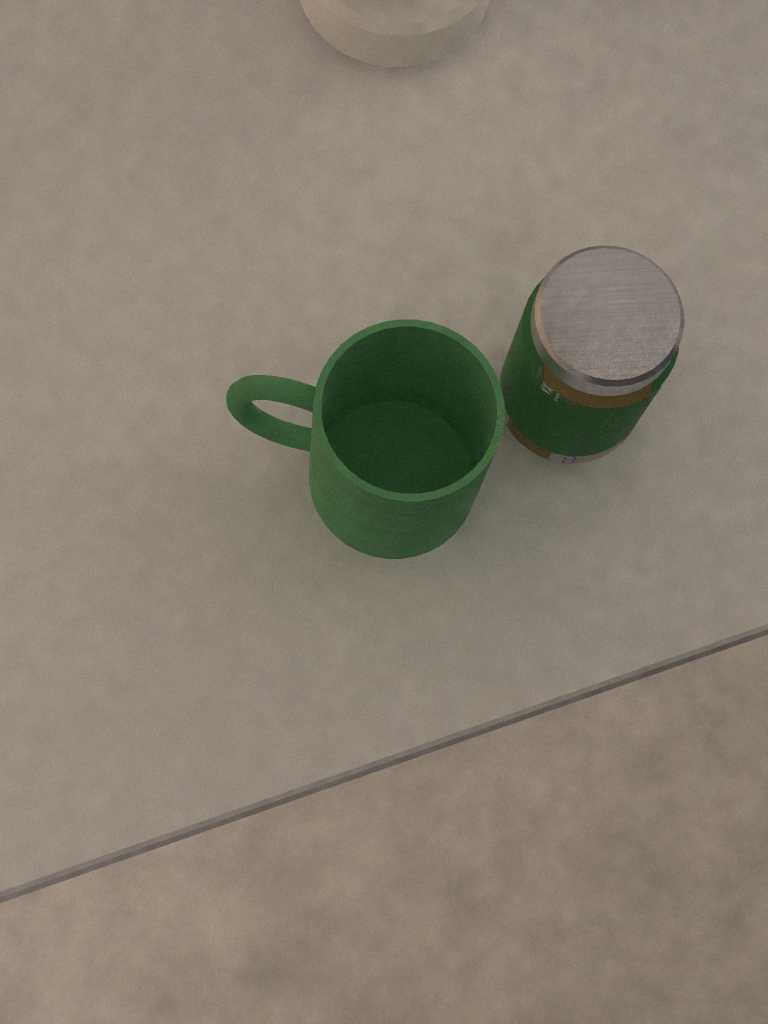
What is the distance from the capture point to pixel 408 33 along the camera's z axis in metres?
0.739

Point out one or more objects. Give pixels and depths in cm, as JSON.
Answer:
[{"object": "jar", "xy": [590, 353], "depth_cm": 63.0}]

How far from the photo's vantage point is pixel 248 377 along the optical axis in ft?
2.125

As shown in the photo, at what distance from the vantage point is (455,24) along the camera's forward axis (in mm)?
745

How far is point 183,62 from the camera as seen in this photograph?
0.763 metres

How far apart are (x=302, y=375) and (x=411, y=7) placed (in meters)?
0.173

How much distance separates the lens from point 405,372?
0.687 meters

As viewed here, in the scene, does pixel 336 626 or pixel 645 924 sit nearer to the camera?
pixel 336 626

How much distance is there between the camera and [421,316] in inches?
29.04

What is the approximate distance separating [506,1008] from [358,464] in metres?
0.983

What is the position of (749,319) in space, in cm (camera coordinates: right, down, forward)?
(16.5, -8.7, 74.7)

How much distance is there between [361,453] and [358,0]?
0.671 ft

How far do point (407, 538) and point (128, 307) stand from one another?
16.9cm

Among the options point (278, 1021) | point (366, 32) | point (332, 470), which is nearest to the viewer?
point (332, 470)

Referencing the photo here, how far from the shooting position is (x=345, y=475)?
0.620 m

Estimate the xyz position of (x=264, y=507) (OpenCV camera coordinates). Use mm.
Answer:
(-51, -2, 710)

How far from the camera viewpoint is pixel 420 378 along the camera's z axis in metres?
0.690

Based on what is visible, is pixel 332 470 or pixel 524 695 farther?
pixel 524 695
